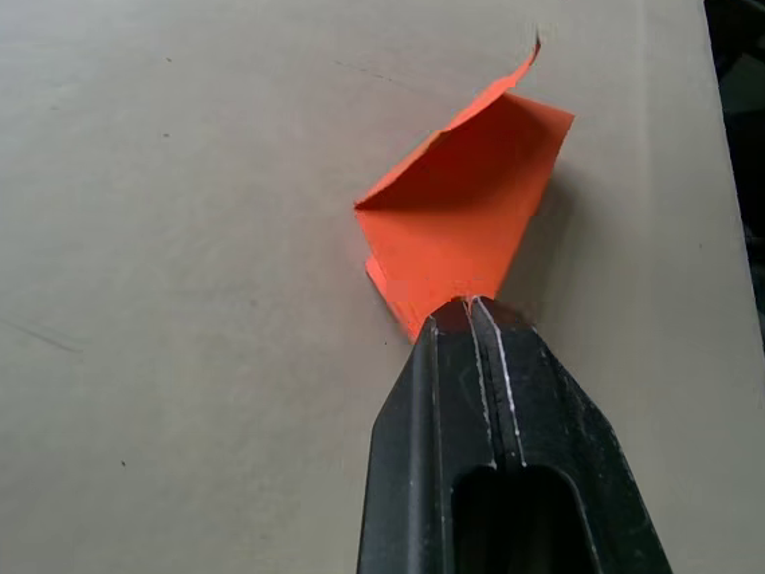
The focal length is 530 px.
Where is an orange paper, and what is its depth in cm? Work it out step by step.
Position in the image: (443, 220)
Endpoints: (428, 138), (519, 241)
Apparent span = √((519 − 428)² + (241 − 138)²) = 137 px
Physical span ≈ 4.5 cm
Depth = focal length × physical span / apparent span = 530 × 4.5 / 137 = 17.4 cm
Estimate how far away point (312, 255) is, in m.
0.167
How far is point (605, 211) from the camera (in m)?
0.225
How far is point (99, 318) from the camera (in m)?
0.136
